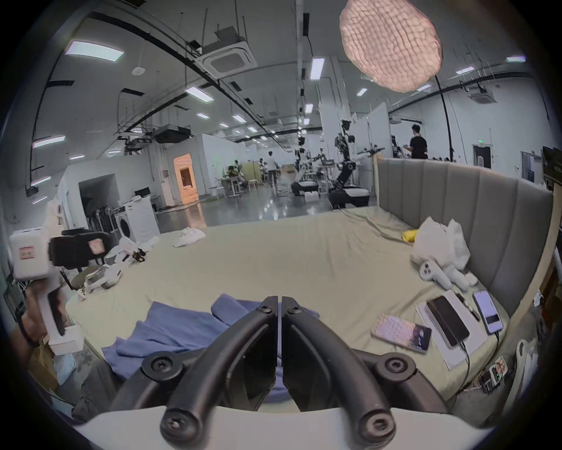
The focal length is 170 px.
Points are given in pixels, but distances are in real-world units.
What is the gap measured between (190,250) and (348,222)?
92.4 centimetres

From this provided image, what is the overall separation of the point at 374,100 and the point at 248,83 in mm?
5727

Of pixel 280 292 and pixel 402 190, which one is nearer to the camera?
pixel 280 292

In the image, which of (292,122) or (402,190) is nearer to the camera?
(402,190)

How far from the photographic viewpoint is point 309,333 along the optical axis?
67 mm

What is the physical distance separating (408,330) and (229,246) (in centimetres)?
83.2

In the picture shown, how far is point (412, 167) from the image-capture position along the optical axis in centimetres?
62.8

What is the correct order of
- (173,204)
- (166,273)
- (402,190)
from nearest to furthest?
(166,273)
(402,190)
(173,204)

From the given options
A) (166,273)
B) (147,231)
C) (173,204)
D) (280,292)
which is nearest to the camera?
(280,292)

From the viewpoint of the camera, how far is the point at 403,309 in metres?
0.324

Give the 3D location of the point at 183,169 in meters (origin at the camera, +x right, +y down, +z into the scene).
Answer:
(-4.532, -2.579, 6.611)

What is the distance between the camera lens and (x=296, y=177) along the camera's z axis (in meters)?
4.274

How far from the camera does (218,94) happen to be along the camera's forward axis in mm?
5080

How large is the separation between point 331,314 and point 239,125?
27.413 ft

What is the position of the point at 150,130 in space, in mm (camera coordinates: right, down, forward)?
(-5639, -4113, 4941)

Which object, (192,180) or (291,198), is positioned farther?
(192,180)

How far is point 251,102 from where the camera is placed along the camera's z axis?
253.79 inches

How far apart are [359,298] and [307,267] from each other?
227mm

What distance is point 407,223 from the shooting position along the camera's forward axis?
736 millimetres

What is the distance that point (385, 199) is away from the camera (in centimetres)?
96.4

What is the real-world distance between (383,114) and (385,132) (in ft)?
1.085

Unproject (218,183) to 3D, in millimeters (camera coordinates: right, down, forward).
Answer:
(-2754, -1813, 6808)

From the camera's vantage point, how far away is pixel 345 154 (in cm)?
242.7
